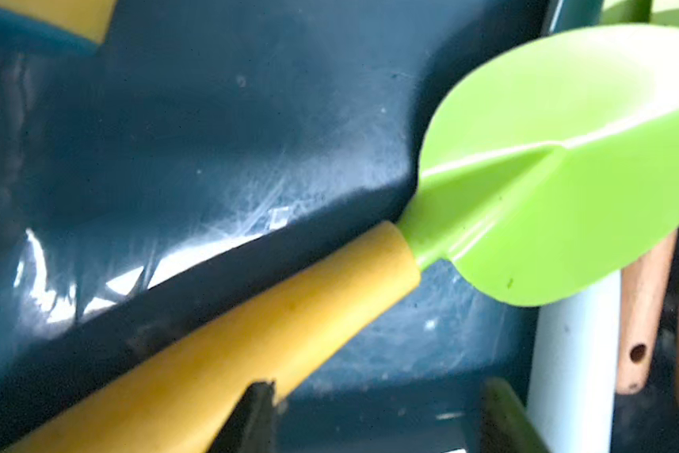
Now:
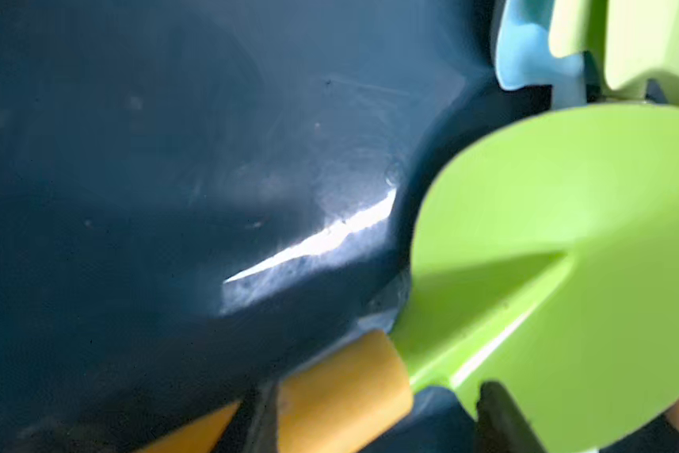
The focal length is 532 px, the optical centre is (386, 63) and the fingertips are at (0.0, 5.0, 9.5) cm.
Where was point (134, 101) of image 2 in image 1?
[238, 79]
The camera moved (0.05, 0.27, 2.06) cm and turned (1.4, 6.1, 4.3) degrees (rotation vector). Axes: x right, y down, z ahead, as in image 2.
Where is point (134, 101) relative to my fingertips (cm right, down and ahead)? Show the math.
Same point in image 1: (238, 79)
Lens distortion: small
With the camera's turn undone = (238, 79) rotated by (-1.4, -6.1, -4.3) degrees = (177, 106)
Shift in x = 177 − 134 = 43 px
Pixels from centre = 177 − 386 = -209 px
Depth = (focal length × move right − pixels from centre × move ahead) ÷ shift = (532 × 0.05 − (-209) × 2.06) ÷ 43 = (26.6 − (-430.54)) ÷ 43 = 457.14 ÷ 43 = 10.6 cm
Right of the camera = (x − centre x) × depth ÷ focal length = (134 − 386) × 10.6 ÷ 532 = -5.0 cm
Down from the camera = (y − centre y) × depth ÷ focal length = (101 − 63) × 10.6 ÷ 532 = 0.8 cm
Offset = (right, down, depth) − fingertips = (-5.0, 0.8, 10.6) − (0.0, 5.0, 9.5) = (-5.0, -4.2, 1.1) cm
Between the fingers? no
